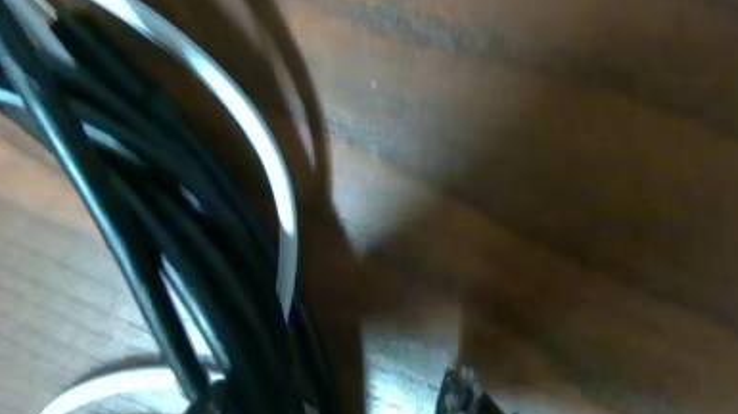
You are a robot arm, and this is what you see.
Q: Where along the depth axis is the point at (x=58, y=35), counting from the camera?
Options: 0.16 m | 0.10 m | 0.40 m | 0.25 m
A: 0.10 m
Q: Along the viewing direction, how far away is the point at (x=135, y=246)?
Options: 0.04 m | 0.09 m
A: 0.09 m
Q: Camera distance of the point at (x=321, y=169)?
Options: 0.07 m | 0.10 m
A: 0.10 m
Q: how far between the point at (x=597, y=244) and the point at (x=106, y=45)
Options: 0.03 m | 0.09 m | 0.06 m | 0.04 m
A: 0.09 m
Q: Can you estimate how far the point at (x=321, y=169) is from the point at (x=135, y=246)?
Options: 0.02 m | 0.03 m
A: 0.03 m
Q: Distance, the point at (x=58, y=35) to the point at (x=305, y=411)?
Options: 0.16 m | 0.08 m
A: 0.08 m
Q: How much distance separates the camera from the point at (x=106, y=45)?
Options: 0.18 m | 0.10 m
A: 0.10 m
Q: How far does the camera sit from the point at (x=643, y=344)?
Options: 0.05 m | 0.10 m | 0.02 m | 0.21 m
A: 0.10 m
